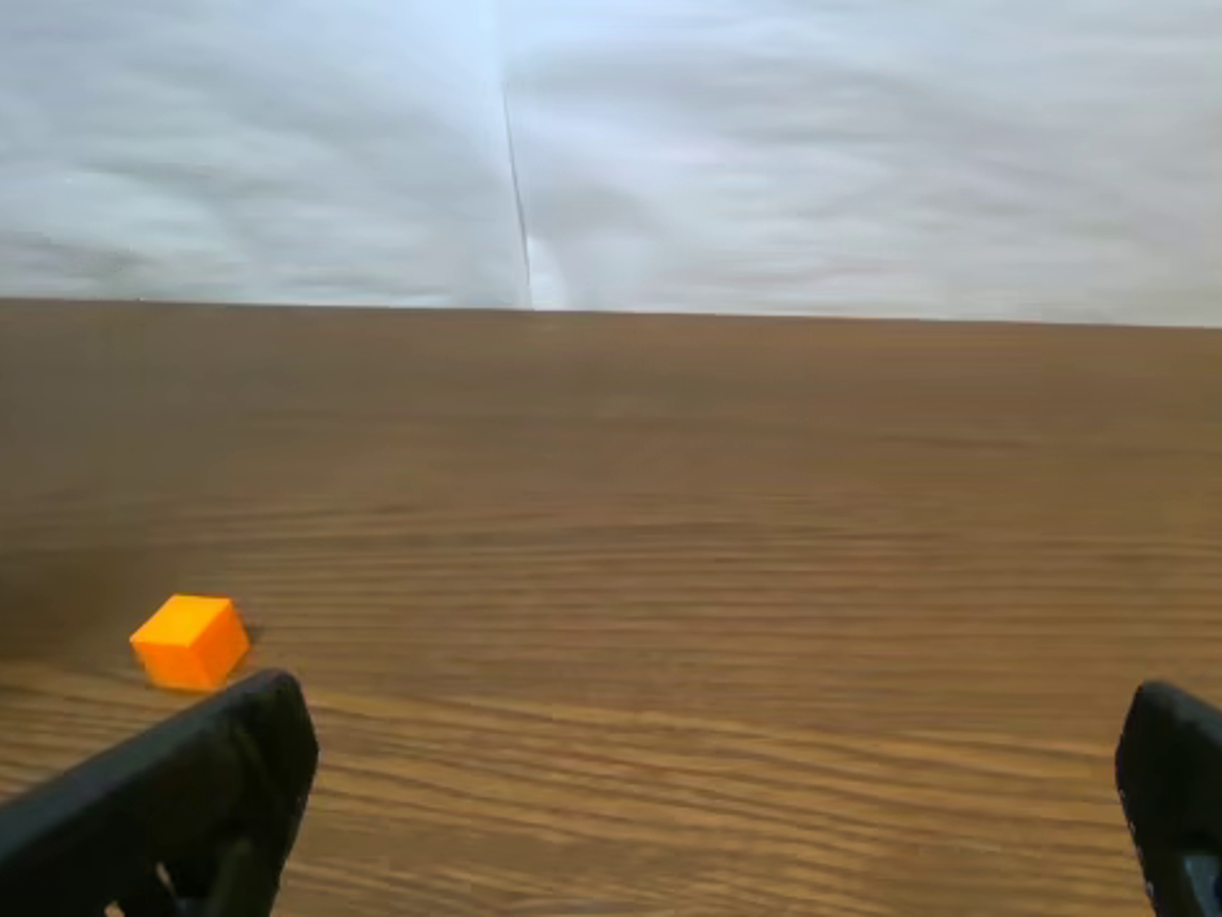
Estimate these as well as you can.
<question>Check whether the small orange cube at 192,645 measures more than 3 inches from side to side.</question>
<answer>no</answer>
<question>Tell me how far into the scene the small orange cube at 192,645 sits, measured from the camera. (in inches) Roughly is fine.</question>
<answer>13</answer>
